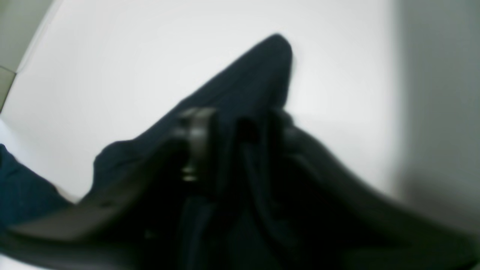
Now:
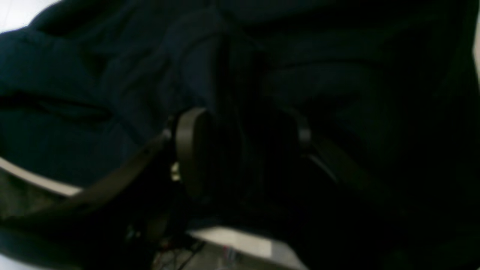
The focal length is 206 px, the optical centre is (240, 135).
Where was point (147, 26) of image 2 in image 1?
out of view
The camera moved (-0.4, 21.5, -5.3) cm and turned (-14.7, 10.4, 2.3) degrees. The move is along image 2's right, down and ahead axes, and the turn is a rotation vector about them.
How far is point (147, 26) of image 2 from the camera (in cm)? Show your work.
Same point in image 1: out of view, so can't triangulate
Depth ≈ 16.4 cm
